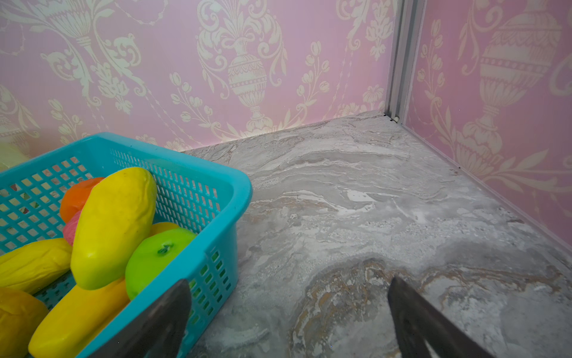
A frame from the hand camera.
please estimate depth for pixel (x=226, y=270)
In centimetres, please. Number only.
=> 16.7
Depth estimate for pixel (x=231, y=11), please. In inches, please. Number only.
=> 14.4
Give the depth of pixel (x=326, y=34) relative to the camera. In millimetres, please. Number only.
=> 399
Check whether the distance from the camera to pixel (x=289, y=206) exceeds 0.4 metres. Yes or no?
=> No
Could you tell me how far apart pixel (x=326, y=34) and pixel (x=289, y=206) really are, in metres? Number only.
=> 0.334
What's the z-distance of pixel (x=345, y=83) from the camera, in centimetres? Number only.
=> 45.2
